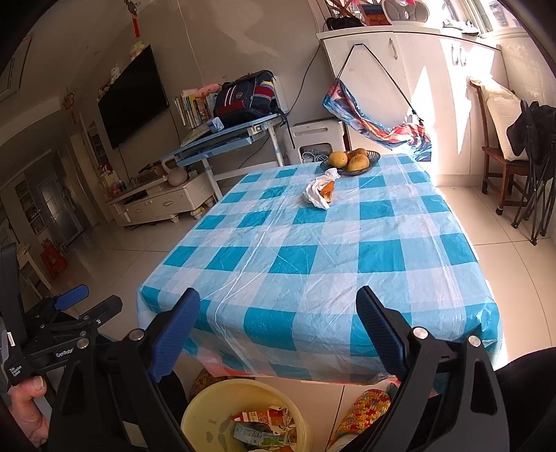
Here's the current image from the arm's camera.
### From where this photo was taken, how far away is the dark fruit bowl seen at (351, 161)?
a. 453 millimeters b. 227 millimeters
a. 453 millimeters

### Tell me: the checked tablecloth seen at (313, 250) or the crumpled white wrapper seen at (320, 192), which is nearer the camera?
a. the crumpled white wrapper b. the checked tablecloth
b. the checked tablecloth

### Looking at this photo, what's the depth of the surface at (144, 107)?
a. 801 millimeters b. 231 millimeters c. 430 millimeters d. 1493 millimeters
d. 1493 millimeters

